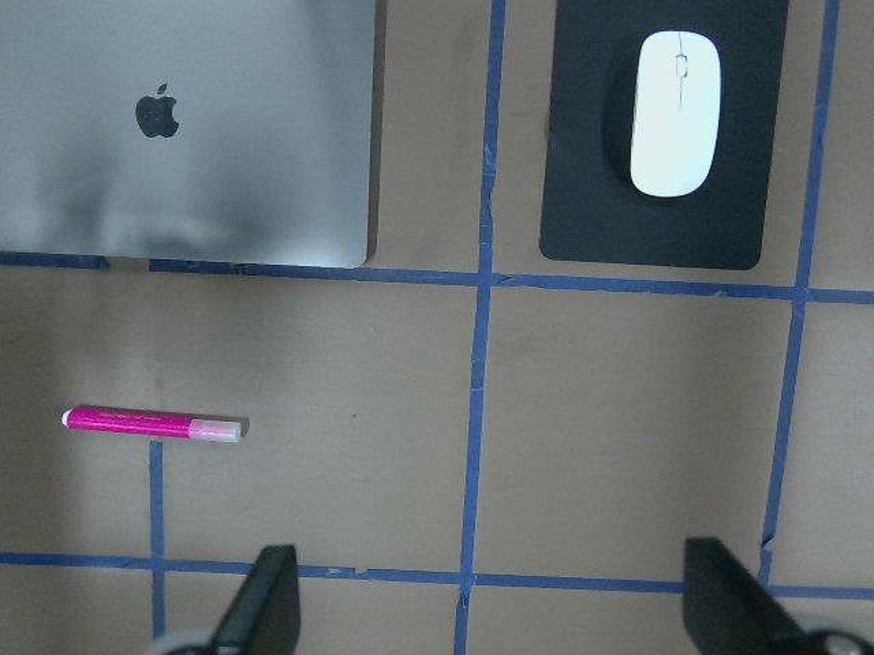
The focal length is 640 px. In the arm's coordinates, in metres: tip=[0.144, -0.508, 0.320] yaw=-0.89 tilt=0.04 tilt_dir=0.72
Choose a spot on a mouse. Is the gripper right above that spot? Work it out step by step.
Mouse: pixel (678, 92)
Where the gripper would land: (457, 372)
Offset right in the image ≈ 0.156 m
Offset up in the image ≈ 0.196 m
Image right, in the arm's axes = (cos(yaw), sin(yaw)) = (cos(-0.89), sin(-0.89)) = (0.629, -0.777)
Image up, in the arm's axes = (-sin(yaw), cos(yaw)) = (0.777, 0.629)
Move = offset right * image right + offset up * image up = 0.156 * (0.629, -0.777) + 0.196 * (0.777, 0.629) = (0.250, 0.002) m
Target = tip + move = (0.144, -0.508) + (0.250, 0.002) = (0.394, -0.506) m
Length of the move = sqrt(0.250^2 + 0.002^2) = 0.250 m
Lined up (within 0.02 m)? 0.250 >= 0.02, so no
